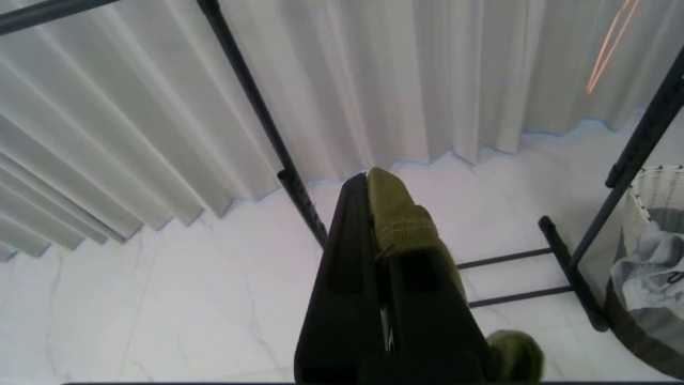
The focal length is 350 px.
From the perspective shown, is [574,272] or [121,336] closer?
[574,272]

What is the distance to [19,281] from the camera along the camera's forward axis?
68.10 inches

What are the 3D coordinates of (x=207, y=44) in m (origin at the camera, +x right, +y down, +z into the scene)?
(-0.412, -0.465, 1.055)

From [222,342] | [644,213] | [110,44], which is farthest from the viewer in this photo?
[222,342]

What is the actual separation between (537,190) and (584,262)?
32.4 cm

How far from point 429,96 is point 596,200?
0.739m

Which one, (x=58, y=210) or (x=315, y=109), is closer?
(x=315, y=109)

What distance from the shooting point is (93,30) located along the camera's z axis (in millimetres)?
1011

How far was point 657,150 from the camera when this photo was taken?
134.0 centimetres

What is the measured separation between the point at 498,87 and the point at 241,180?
3.704 ft

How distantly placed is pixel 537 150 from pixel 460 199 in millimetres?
416

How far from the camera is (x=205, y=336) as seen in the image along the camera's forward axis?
1.319 metres

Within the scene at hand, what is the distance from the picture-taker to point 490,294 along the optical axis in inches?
46.18

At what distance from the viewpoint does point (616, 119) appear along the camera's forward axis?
140.3cm

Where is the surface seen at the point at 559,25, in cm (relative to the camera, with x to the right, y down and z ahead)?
(72.1, -56.0, 112.5)

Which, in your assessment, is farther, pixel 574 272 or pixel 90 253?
pixel 90 253

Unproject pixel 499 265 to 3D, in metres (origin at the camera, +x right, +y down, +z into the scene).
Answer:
(0.564, 0.253, 1.221)

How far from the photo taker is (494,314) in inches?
44.52

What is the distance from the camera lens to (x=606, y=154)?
1.389 metres

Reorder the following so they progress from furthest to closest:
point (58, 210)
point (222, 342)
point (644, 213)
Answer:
point (58, 210) → point (222, 342) → point (644, 213)

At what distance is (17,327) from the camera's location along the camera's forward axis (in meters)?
1.551

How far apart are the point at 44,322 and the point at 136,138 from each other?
98.6 centimetres

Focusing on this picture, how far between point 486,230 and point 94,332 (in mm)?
1671
